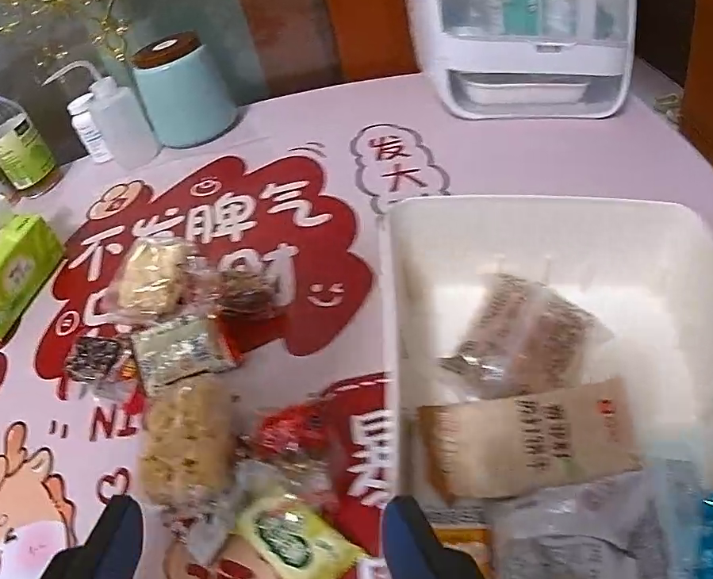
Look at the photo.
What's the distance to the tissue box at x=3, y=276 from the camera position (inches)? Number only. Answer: 15.9
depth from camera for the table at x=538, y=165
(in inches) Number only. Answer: 19.3
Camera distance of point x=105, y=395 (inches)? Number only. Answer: 13.8
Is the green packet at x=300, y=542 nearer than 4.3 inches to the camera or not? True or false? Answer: False.
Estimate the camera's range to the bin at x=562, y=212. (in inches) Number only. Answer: 12.7
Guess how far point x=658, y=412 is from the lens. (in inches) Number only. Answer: 11.6
